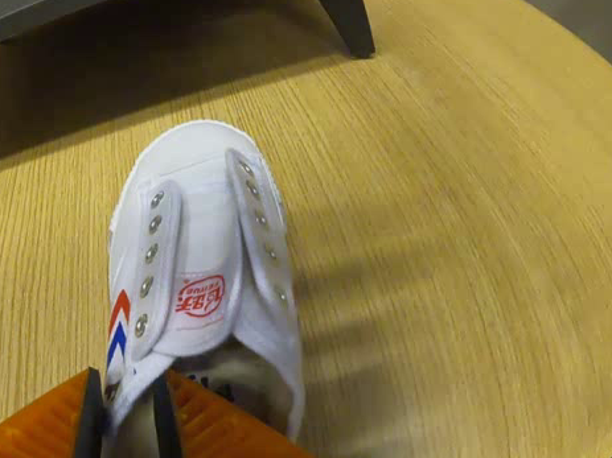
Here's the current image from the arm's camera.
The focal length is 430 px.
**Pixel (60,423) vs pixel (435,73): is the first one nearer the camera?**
Yes

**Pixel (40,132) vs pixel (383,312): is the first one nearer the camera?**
No

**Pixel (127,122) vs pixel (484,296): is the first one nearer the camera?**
No

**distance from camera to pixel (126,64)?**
About 295 mm

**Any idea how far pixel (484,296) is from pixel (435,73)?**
About 171 mm

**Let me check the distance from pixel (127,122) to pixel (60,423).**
About 228 mm

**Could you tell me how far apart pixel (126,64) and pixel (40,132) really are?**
About 95 mm

